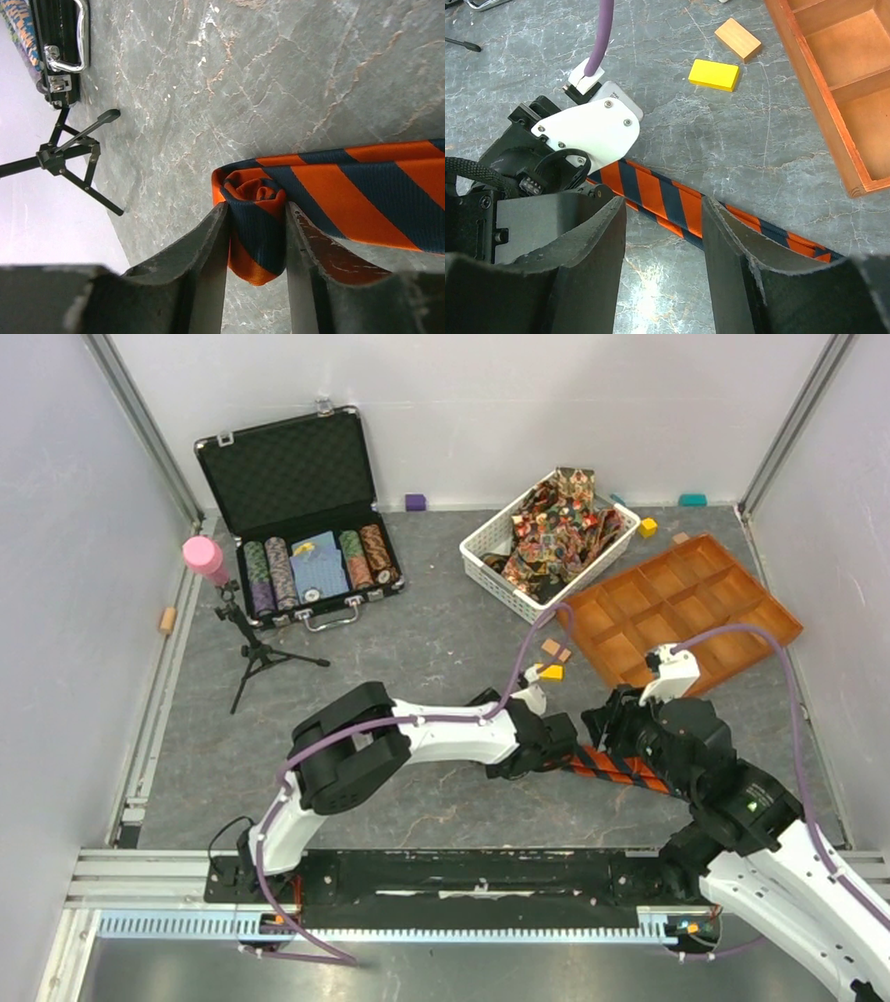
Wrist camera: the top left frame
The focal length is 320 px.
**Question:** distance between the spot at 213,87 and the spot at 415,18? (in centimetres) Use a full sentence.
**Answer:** The real-world distance between the spot at 213,87 and the spot at 415,18 is approximately 12.1 cm.

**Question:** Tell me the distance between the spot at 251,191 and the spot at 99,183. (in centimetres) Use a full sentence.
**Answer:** Measured point to point, the spot at 251,191 and the spot at 99,183 are 46.0 cm apart.

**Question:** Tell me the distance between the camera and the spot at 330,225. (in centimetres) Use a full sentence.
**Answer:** Along the camera's viewing axis, the spot at 330,225 is 13.0 cm out.

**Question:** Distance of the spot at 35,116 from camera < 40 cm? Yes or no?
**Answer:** No.

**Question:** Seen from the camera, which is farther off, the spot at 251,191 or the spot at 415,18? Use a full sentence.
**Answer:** Looking at the spot at 251,191 and the spot at 415,18, the one further back is the spot at 251,191.

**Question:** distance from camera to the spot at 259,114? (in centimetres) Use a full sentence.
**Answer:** The estimated depth of the spot at 259,114 from the camera is 16.6 cm.

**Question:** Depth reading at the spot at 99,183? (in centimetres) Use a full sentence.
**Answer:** The camera sees the spot at 99,183 at a depth of 55.3 cm.

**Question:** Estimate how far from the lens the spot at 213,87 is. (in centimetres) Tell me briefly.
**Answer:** The depth of the spot at 213,87 is 19.3 cm.

